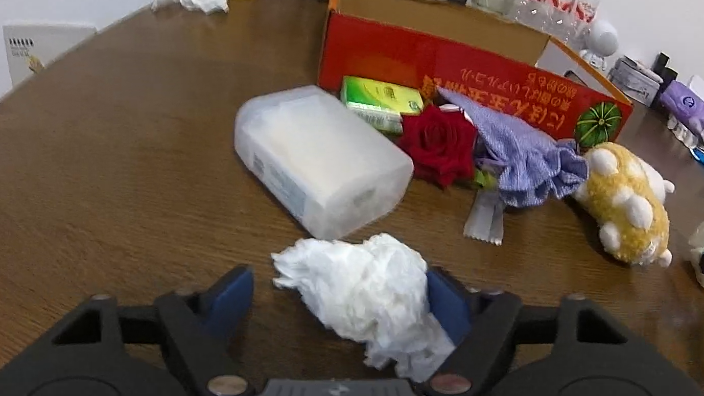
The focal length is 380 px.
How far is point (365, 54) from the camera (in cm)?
30.7
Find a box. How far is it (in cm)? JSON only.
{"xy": [383, 32], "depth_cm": 29.3}
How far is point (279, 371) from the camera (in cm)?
13.8
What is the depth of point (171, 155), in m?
0.23
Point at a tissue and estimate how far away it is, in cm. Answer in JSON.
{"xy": [366, 290], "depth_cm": 13.8}
